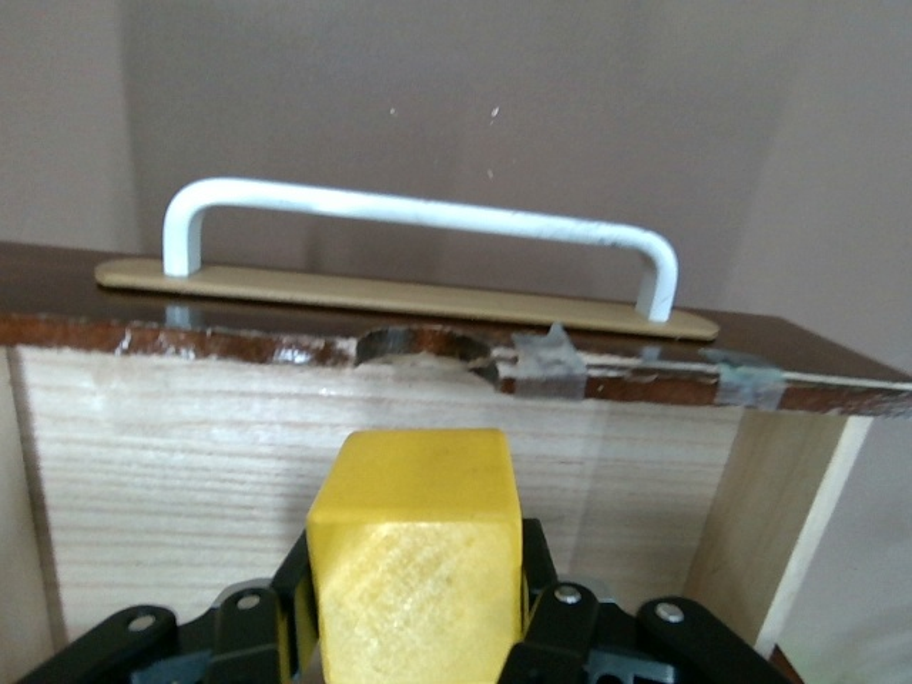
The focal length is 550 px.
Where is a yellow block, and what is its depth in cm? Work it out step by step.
Position in the image: (415, 547)
Edge pixels: (309, 556), (522, 556)
Size in the image = 522 - 309 = 213 px
True size ≈ 4.9 cm
Depth = focal length · true size / size in the image = 550 · 4.9 / 213 = 12.7 cm
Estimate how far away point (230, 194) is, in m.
0.162
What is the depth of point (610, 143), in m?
0.310
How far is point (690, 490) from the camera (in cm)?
25.2
